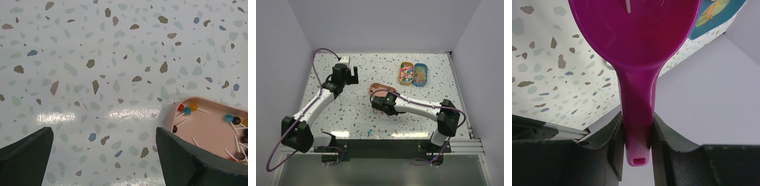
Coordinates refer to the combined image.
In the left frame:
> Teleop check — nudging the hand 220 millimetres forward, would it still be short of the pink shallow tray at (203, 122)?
no
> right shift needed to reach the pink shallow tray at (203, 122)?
yes
